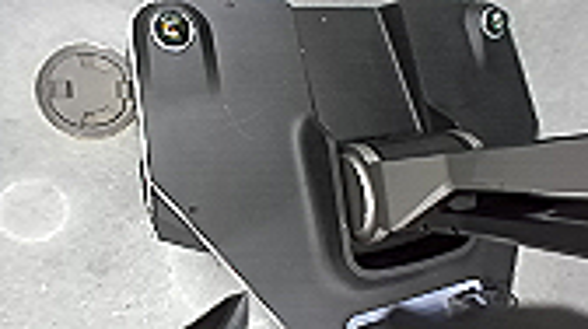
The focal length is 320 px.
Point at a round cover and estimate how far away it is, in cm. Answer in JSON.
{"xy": [85, 89], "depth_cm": 62.5}
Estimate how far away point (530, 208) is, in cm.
20.3
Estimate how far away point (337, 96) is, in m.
0.501
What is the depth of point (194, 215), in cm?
38.3
